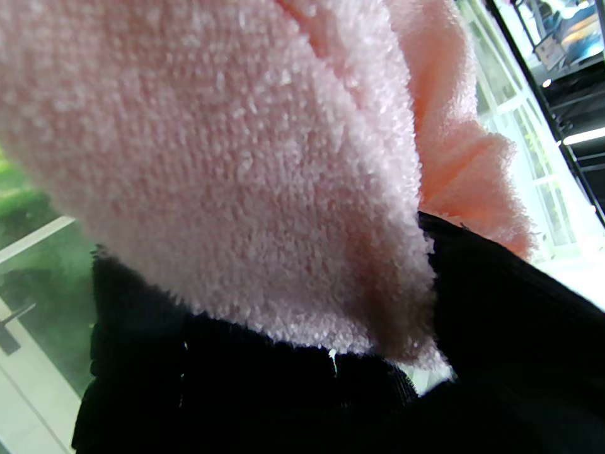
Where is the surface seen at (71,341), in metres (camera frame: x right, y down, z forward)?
(-0.283, 0.140, 0.423)

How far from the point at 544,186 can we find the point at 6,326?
1.044m

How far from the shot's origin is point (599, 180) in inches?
149.36

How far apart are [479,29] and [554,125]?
329 millimetres

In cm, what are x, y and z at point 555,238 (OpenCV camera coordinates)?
(63.5, 2.8, 84.8)

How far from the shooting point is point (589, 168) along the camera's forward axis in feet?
13.377

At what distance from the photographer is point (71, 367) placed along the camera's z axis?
420 millimetres

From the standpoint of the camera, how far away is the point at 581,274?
867mm

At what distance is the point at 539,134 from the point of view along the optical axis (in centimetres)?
81.5

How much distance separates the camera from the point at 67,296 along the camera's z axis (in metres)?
0.428

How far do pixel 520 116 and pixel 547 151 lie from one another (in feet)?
0.382

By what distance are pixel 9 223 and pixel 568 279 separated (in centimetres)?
113.1

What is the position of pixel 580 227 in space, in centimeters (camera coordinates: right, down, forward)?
(70.8, 0.3, 85.7)

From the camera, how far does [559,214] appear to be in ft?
2.750

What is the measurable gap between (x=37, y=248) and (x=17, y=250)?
0.068 feet

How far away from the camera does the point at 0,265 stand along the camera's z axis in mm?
409

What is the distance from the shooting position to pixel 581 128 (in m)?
4.171
